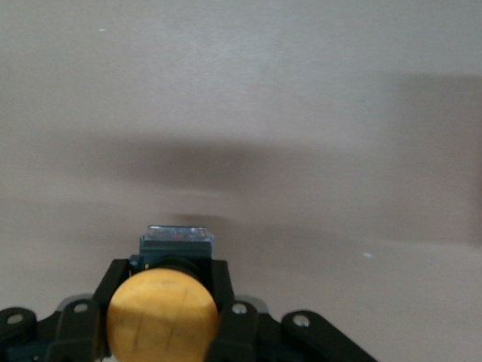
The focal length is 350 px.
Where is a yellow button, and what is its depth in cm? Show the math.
Pixel: (162, 315)
Edges: (107, 319), (217, 319)
Apparent span = 217 - 107 = 110 px
Actual span ~ 3.7 cm
Distance = focal length * actual span / apparent span = 350 * 3.7 / 110 = 11.8 cm
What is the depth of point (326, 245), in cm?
24.3
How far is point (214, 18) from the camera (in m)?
0.227
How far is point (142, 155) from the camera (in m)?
0.242
